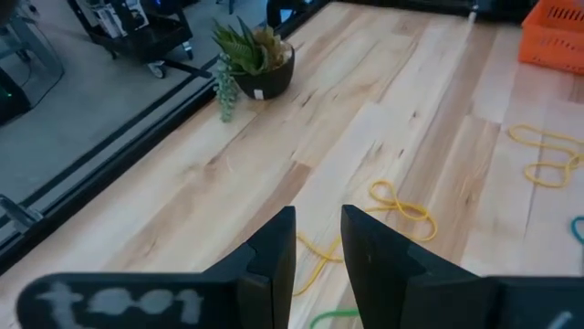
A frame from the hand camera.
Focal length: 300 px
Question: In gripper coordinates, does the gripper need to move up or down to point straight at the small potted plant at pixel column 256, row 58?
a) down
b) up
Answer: b

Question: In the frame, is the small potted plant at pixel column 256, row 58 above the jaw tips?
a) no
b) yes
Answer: b

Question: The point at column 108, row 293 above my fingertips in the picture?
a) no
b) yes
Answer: a

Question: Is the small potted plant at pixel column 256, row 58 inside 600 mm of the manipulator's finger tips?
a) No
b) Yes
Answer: b

